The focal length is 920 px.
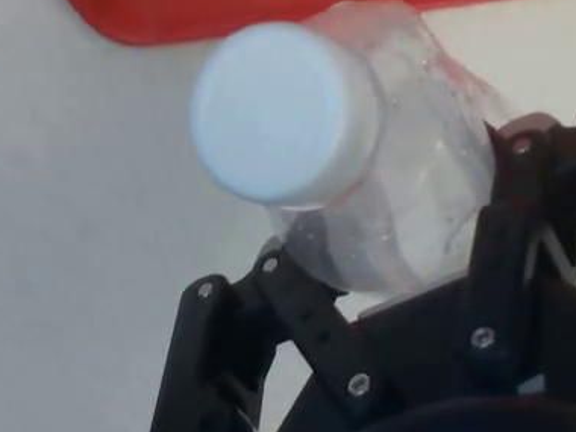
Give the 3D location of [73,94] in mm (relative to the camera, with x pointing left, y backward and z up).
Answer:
(112, -492, 63)

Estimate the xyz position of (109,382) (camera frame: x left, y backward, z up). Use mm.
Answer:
(120, -614, -112)

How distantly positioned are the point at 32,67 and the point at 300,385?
271 millimetres

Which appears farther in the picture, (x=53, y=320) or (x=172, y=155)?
(x=53, y=320)

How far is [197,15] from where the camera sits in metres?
0.46

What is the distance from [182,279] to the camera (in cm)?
56.5

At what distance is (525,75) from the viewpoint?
1.601 ft

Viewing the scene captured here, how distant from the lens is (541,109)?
0.50 metres

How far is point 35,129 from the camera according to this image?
50.3 cm

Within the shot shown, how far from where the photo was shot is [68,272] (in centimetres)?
56.0

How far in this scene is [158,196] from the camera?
0.53 metres

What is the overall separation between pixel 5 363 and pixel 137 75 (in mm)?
231

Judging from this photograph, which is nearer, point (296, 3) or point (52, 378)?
point (296, 3)

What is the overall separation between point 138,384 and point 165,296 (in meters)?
0.08

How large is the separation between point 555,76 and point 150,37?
0.686 feet

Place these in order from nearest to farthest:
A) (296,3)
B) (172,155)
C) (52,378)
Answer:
(296,3), (172,155), (52,378)

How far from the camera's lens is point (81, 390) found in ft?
2.03
